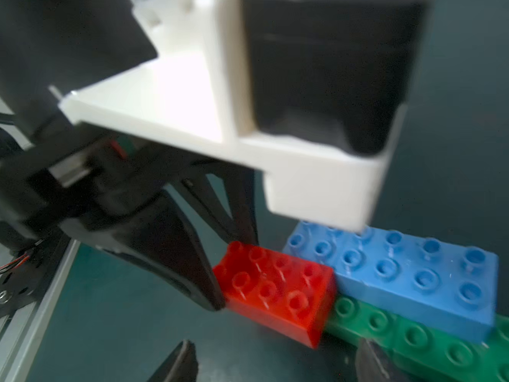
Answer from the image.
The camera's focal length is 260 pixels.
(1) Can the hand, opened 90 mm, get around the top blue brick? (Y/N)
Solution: Y
